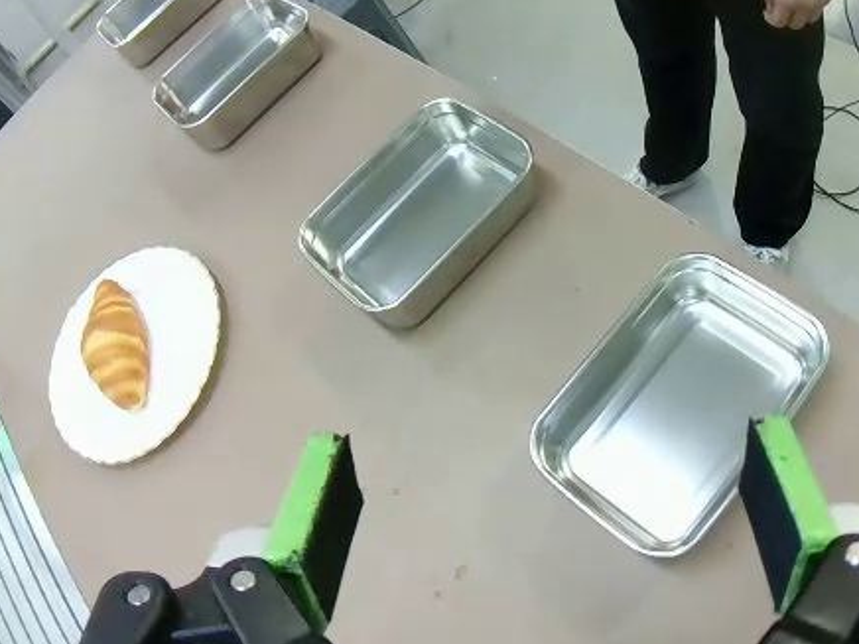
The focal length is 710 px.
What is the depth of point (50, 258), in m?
0.722
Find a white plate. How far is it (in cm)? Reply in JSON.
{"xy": [172, 288], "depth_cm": 63.8}
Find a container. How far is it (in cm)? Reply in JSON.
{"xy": [418, 215], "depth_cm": 61.8}
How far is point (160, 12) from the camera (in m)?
0.820
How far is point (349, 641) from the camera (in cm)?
44.7
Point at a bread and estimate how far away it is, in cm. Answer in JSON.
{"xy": [115, 341], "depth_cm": 58.1}
